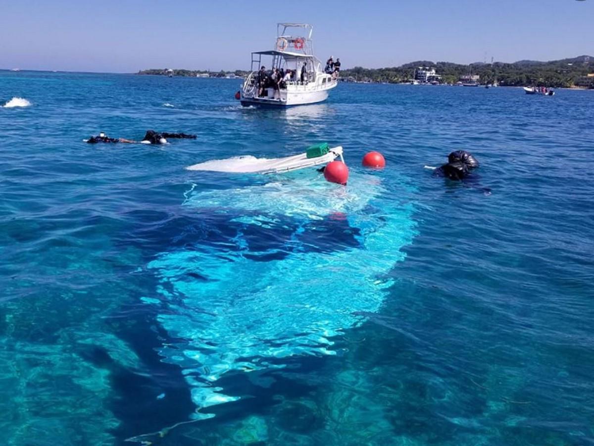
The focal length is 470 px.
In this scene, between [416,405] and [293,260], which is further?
[293,260]

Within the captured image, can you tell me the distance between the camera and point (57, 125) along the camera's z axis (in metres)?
27.2

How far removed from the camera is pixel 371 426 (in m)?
5.32

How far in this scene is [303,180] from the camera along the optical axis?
15852mm

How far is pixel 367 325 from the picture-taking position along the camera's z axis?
7.35 m

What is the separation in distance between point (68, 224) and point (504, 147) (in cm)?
2236

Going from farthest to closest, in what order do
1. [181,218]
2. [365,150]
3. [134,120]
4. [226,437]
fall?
[134,120]
[365,150]
[181,218]
[226,437]

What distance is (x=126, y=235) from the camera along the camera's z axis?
34.5 feet

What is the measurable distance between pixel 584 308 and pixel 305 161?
35.4 ft

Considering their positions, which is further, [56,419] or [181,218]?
[181,218]

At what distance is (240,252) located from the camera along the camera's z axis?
9.91 m

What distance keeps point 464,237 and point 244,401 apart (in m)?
7.63

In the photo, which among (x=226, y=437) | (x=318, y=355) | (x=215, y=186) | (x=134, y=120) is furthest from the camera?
(x=134, y=120)

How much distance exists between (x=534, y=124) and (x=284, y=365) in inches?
1538

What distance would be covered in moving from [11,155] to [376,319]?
16.5m

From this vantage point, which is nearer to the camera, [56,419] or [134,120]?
[56,419]

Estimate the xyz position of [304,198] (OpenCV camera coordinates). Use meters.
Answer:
(0.22, -0.69, 13.59)

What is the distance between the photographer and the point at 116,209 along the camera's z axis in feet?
39.8

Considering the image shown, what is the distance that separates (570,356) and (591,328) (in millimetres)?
1073

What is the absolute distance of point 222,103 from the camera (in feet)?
168

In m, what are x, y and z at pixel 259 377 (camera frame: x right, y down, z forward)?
(-0.48, 1.97, 6.04)

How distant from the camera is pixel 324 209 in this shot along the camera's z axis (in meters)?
12.8

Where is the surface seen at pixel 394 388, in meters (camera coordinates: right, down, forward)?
(1.23, 2.07, 5.95)
